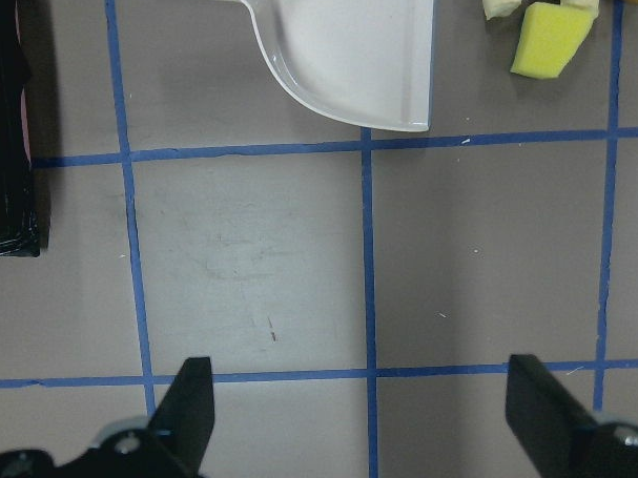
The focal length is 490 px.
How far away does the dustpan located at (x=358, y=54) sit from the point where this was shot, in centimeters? 46.6
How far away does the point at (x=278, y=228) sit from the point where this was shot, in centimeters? 50.0
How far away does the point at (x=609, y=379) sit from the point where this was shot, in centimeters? 51.2
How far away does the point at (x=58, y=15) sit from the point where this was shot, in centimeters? 47.5
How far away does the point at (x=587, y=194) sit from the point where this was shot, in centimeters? 48.5
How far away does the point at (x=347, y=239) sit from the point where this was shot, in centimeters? 49.9
